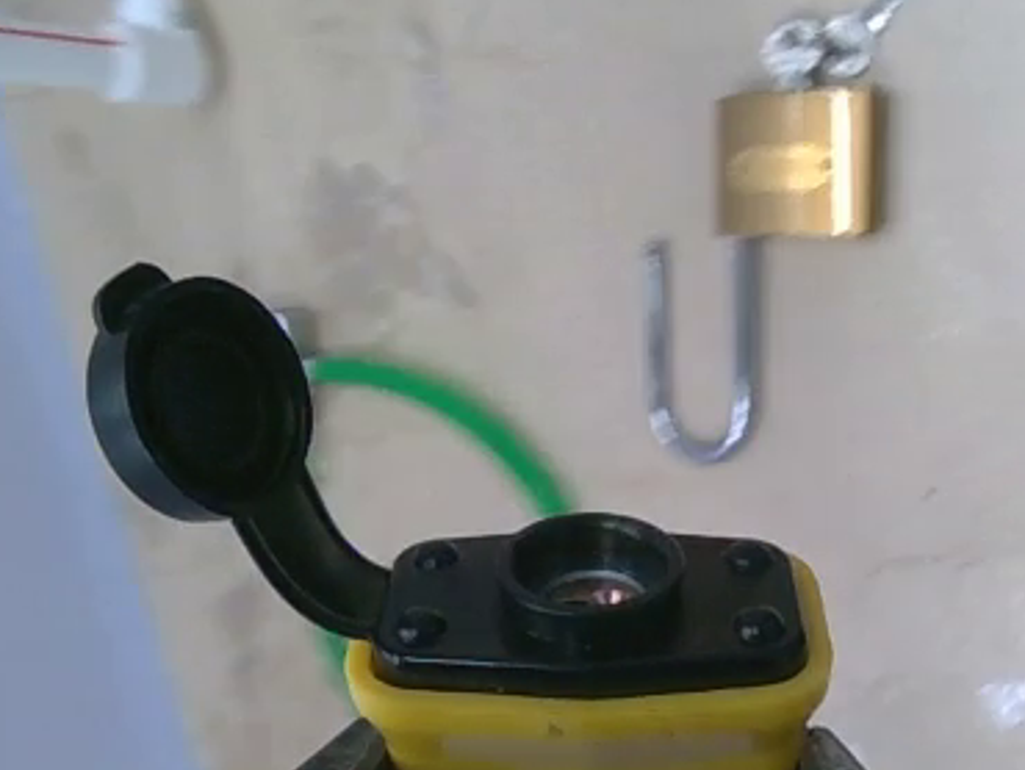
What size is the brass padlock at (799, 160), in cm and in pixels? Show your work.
Real size ≈ 4.5 cm
Opposite edges: (799, 90), (799, 236)
Size in the image = 236 - 90 = 146 px
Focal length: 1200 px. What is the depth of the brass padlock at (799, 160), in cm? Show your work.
Depth = focal length · real size / size in the image = 1200 · 4.5 / 146 = 37.0 cm
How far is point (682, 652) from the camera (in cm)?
12.0
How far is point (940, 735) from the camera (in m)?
0.41
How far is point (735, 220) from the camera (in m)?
0.40
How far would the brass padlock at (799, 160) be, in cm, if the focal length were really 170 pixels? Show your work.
Depth = focal length · real size / size in the image = 170 · 4.5 / 146 = 5.2 cm
